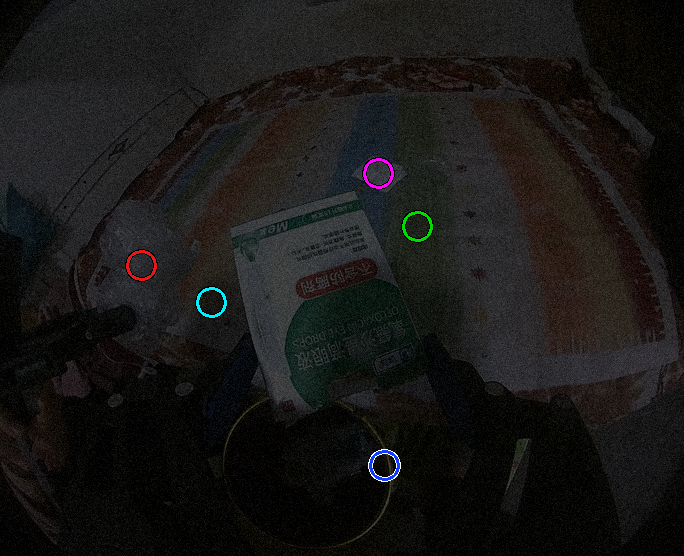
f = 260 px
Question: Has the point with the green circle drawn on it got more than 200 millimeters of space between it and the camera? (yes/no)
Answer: yes

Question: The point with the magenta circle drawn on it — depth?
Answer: around 460 millimeters

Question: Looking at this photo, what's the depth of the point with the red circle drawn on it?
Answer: around 131 millimeters

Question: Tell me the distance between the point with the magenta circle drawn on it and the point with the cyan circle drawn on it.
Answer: around 369 millimeters

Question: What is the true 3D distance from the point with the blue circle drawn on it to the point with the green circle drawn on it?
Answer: around 338 millimeters

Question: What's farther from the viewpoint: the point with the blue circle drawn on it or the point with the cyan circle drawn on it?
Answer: the point with the cyan circle drawn on it

